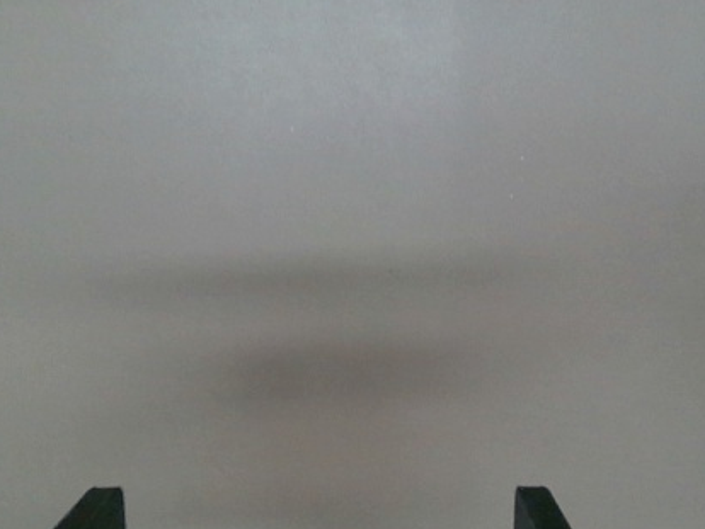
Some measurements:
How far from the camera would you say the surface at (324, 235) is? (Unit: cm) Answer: around 57.2 cm
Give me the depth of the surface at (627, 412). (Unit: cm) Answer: around 61.3 cm
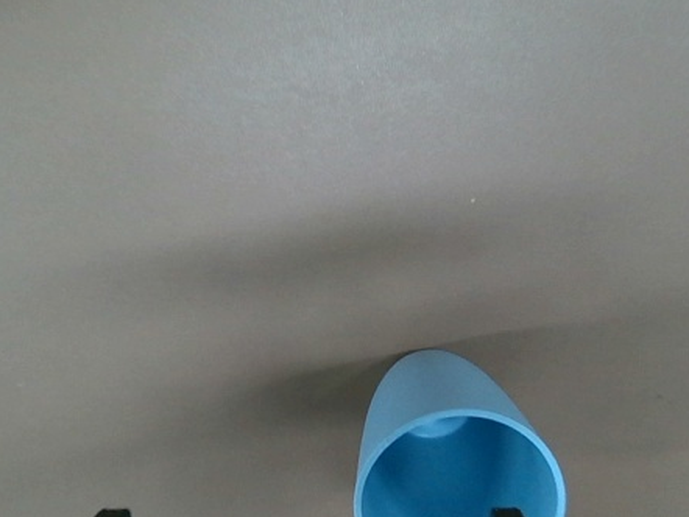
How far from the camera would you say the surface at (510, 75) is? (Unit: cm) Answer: around 28.9 cm
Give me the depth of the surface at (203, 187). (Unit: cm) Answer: around 30.2 cm
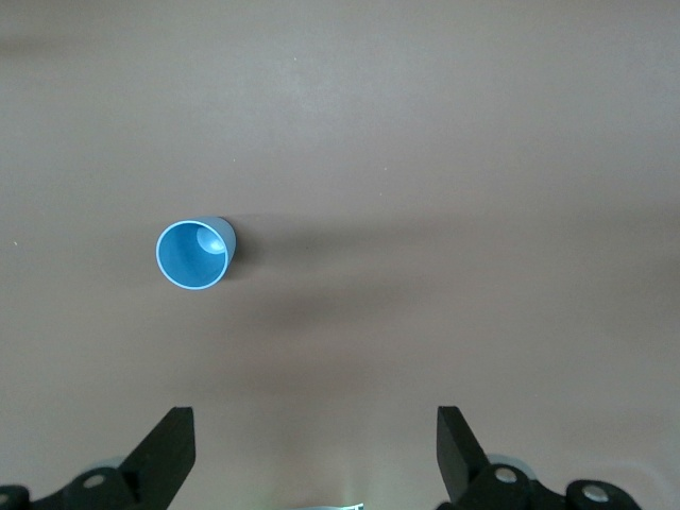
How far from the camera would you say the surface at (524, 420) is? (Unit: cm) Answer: around 66.3 cm
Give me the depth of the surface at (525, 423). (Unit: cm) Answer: around 66.5 cm
